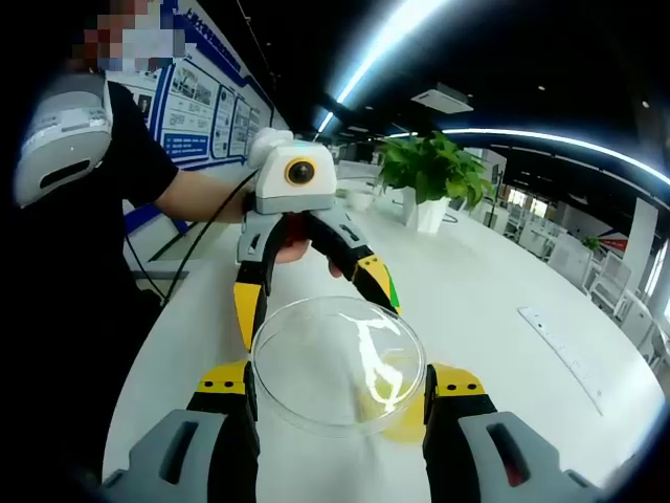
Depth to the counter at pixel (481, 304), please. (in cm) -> 33.0 cm
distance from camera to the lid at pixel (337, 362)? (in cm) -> 12.6 cm
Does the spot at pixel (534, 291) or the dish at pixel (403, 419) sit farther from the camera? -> the spot at pixel (534, 291)
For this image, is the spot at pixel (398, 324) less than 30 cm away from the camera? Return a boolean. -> true
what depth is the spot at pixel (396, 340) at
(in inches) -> 5.5 in
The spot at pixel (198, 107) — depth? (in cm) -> 158.5 cm
